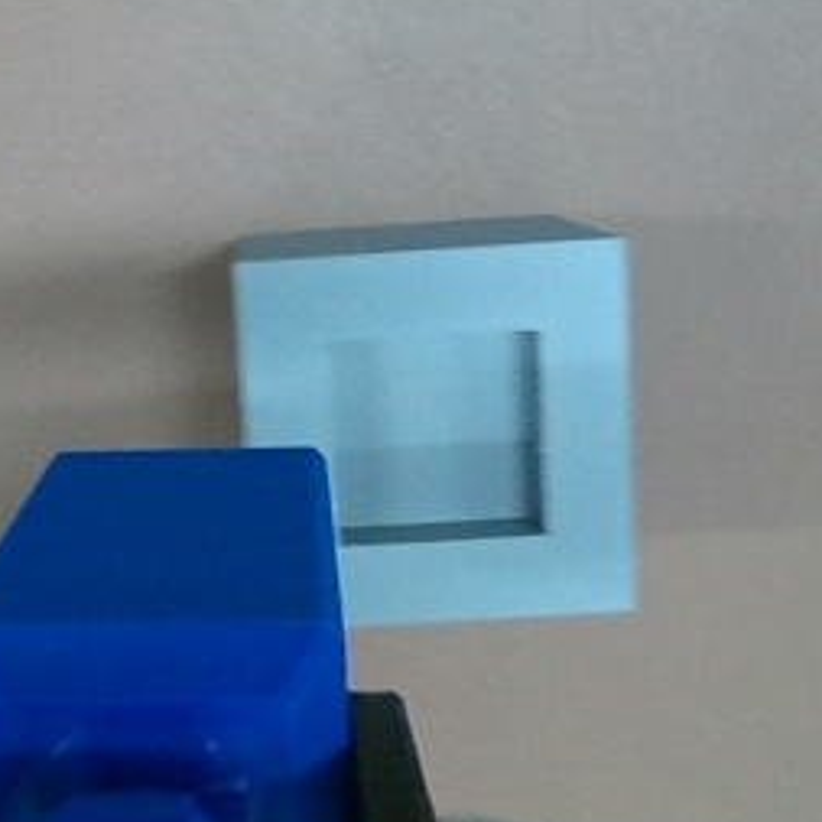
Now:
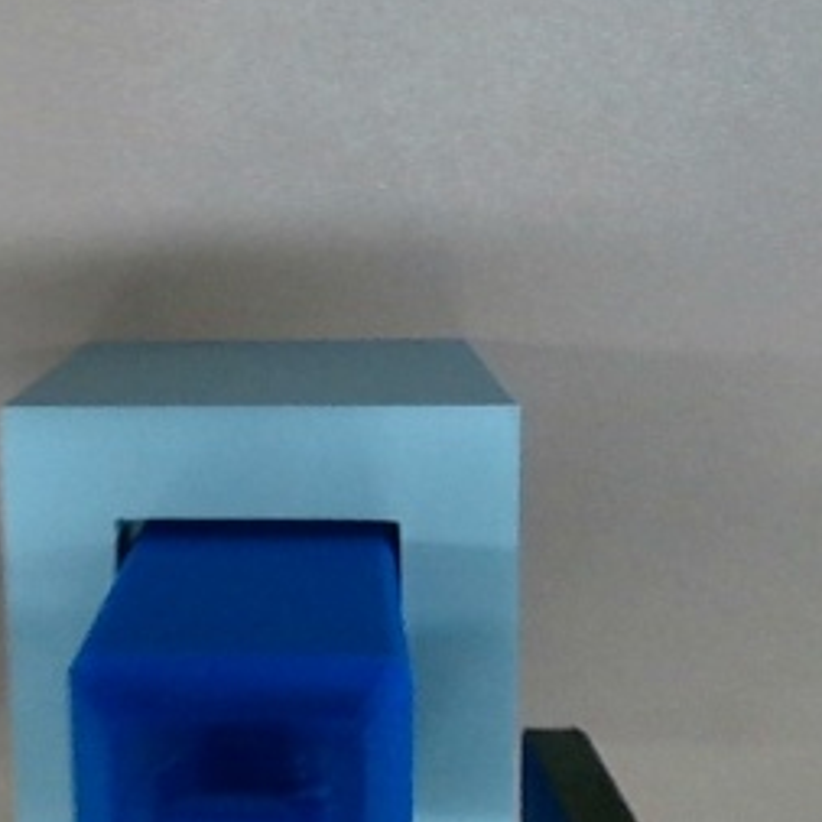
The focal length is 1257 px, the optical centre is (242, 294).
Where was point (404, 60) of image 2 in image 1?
out of view
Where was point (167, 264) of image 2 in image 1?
[296, 169]
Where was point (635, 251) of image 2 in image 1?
[667, 141]
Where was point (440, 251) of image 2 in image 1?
[514, 148]
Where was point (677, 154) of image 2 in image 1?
[697, 63]
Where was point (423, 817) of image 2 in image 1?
[546, 558]
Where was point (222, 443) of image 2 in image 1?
[387, 283]
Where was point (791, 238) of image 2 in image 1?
[788, 126]
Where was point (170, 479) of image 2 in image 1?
[349, 312]
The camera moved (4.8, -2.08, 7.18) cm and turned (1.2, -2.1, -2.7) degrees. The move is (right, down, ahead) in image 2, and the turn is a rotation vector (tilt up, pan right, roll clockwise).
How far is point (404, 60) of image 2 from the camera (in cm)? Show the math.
Same point in image 1: out of view, so can't triangulate
Depth by eye ≈ 28.5 cm
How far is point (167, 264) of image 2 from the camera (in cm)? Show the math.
Same point in image 1: (296, 169)
Lens distortion: small
With the camera's turn undone = (296, 169) rotated by (-1.2, 2.1, 2.7) degrees = (347, 199)
Parallax in x = 347 - 167 = 180 px
Pixels from centre = 347 - 242 = 105 px
Depth = (focal length * move right - pixels from centre * move ahead) / parallax = (1257 * 4.8 - 105 * 7.18) / 180 = (6033.6 - 753.9) / 180 = 5279.7 / 180 = 29.3 cm
